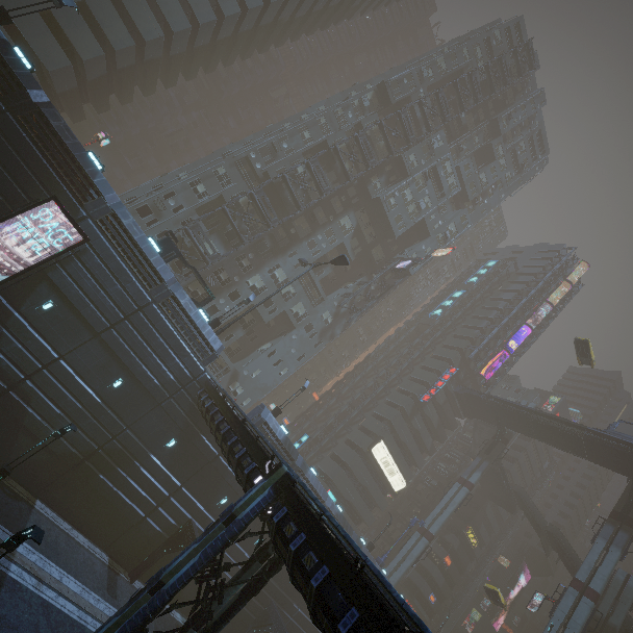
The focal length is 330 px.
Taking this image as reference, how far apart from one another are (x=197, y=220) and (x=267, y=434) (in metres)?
21.6

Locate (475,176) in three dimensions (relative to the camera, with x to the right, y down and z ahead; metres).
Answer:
(25.74, -22.65, 54.51)

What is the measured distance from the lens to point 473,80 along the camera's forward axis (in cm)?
5032

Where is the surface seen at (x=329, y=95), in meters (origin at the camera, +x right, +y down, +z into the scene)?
(3.10, -52.95, 80.62)

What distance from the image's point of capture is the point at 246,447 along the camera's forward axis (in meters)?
16.1

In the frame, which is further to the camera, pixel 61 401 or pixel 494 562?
pixel 494 562

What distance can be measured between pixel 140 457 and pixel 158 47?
3857cm

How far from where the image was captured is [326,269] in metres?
46.1

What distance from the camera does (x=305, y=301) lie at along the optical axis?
142 ft

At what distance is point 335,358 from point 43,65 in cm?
6243

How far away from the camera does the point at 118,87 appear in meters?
38.2

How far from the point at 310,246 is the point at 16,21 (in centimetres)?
3214

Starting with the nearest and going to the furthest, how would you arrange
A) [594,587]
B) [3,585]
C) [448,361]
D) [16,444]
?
[3,585] → [16,444] → [594,587] → [448,361]

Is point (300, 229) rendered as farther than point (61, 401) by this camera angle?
Yes

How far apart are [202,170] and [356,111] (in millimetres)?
22471

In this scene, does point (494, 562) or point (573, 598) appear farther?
point (494, 562)

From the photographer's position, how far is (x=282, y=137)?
39.6 meters

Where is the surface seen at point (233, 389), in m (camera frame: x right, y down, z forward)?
(-9.96, 8.87, 39.88)

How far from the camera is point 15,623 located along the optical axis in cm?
1354

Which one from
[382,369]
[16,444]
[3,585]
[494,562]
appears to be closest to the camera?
[3,585]

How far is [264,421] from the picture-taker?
88.6ft

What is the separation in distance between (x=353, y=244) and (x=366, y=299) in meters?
7.97

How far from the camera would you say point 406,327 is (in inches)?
2568
